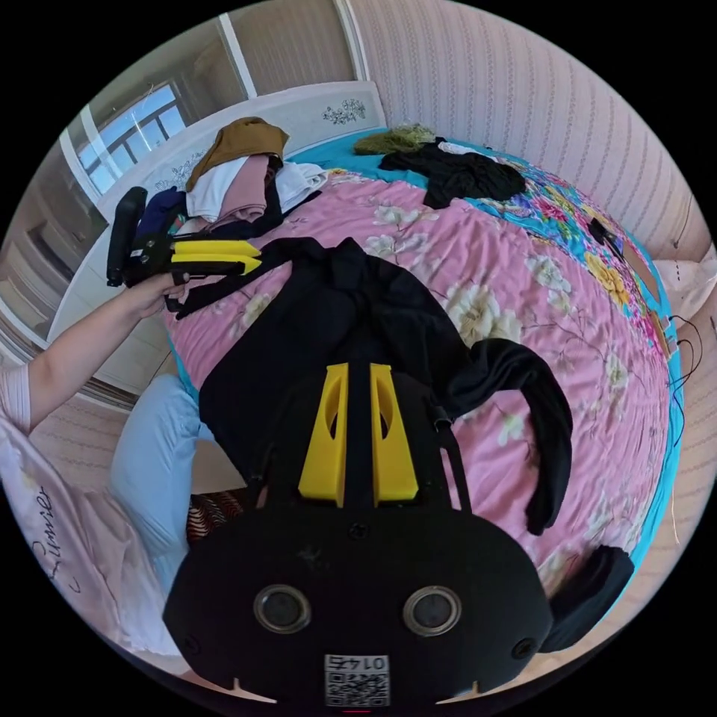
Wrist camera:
**Question:** Compute the depth of point (423, 536) in camera coordinates. Reply in plain English.
**Answer:** The distance between the camera and point (423, 536) comes out to 4.3 cm.

**Question:** Which is closer to where the photo was taken from, point (531, 455) or point (184, 313)? Reply in plain English.
**Answer:** Weighing point (531, 455) against point (184, 313) for camera distance, the nearer is point (531, 455).

**Question:** What's the camera depth reading for point (461, 428)? Reply in plain English.
**Answer:** Along the camera's viewing axis, point (461, 428) is 39.5 cm out.

**Question:** What distance is point (363, 343) from the camera at? Reply in plain English.
**Answer:** From the viewpoint of this photo, point (363, 343) is 47.3 cm away.

**Question:** Checking: how far is point (518, 222) from point (461, 428)? Reply in plain English.
**Answer:** A straight line from point (518, 222) to point (461, 428) would be 95.2 cm long.

**Question:** i need the depth for point (296, 343)
Reply in plain English.
**Answer:** The distance between the camera and point (296, 343) comes out to 50.6 cm.

